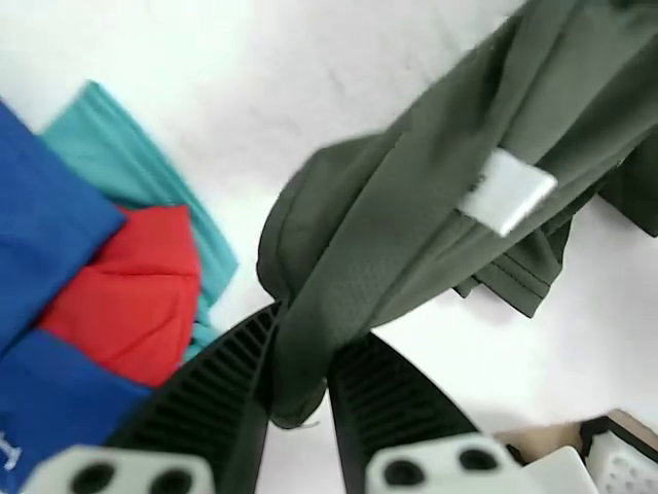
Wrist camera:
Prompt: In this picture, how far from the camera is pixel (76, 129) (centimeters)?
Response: 23.8 centimeters.

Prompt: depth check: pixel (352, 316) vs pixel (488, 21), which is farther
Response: Pixel (488, 21).

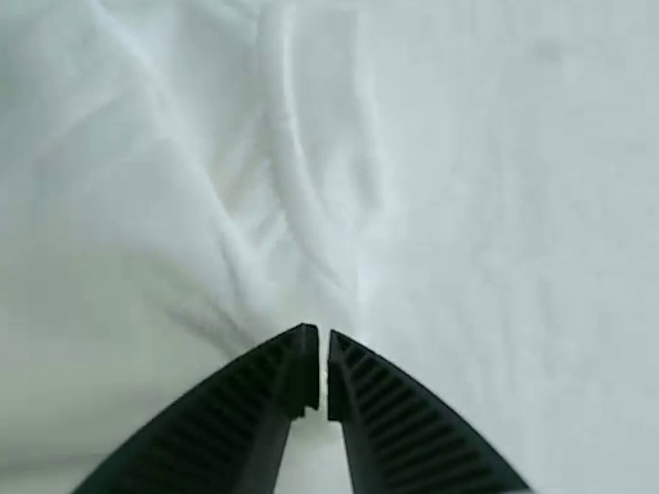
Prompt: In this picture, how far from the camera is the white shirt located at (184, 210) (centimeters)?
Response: 16.1 centimeters.

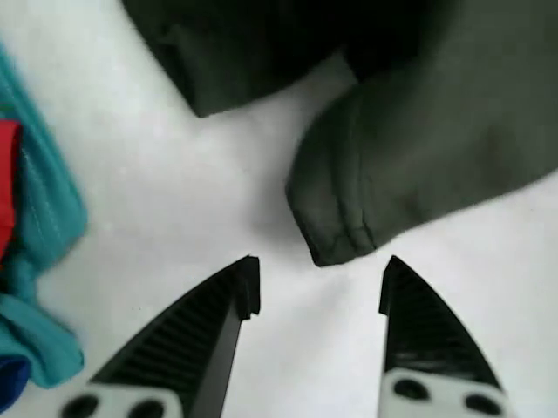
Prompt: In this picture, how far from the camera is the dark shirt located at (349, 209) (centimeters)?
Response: 11.6 centimeters.

